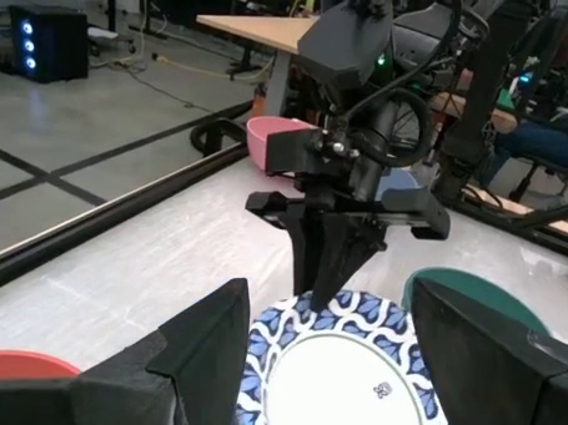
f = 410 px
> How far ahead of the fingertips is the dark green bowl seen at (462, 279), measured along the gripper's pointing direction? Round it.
13 inches in the pointing direction.
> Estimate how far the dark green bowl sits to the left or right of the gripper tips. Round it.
7 inches to the right, roughly.
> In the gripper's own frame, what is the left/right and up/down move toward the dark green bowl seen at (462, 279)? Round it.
It's 7 inches to the right and 6 inches down.
